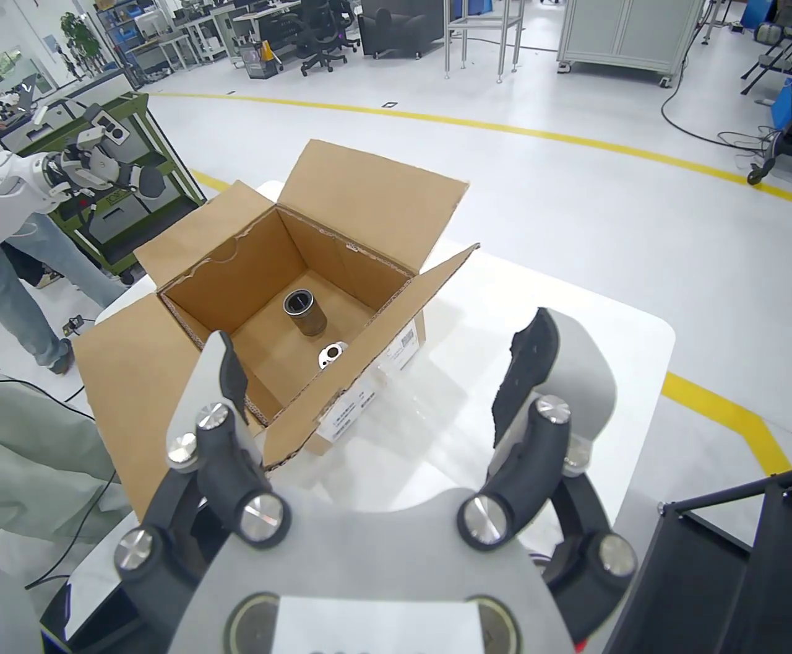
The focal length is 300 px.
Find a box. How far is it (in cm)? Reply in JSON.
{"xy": [370, 191], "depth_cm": 39.8}
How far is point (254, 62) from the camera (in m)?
3.493
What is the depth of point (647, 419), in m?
0.352
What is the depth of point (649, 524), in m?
0.726
